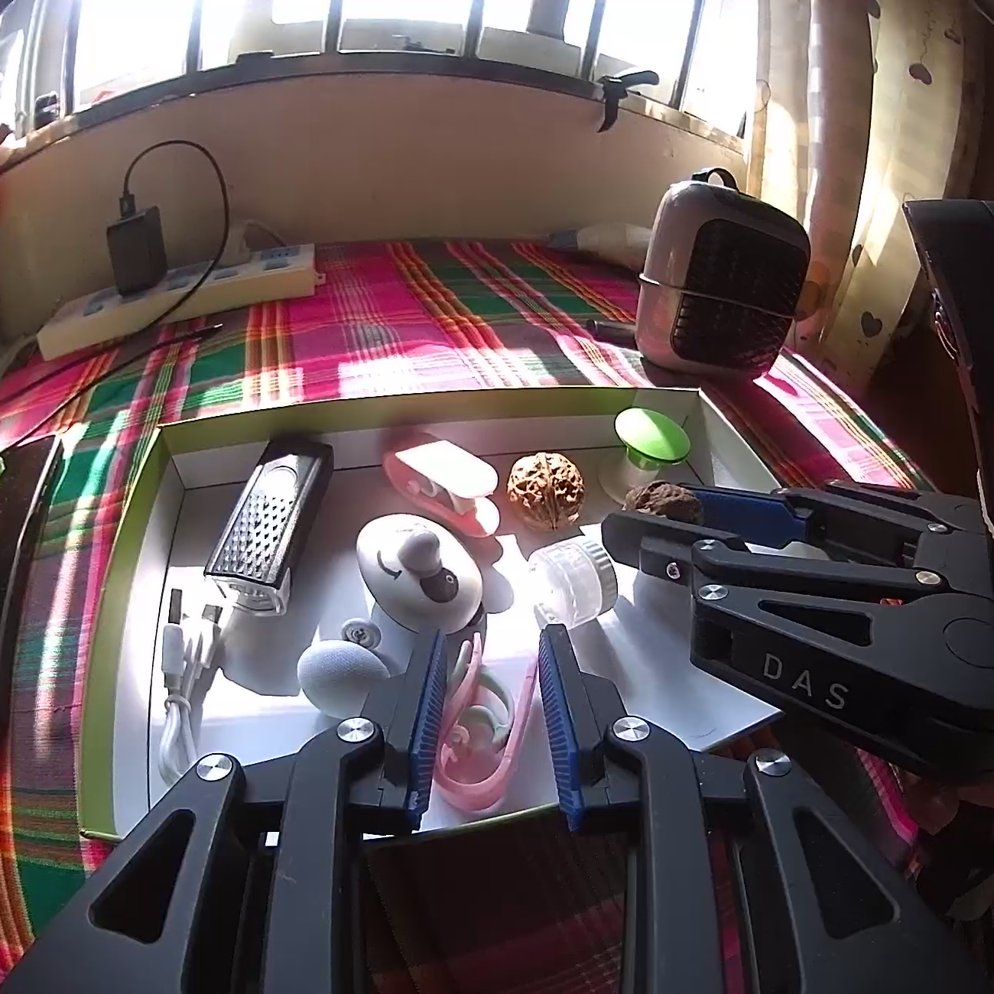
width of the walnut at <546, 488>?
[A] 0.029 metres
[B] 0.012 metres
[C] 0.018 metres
A
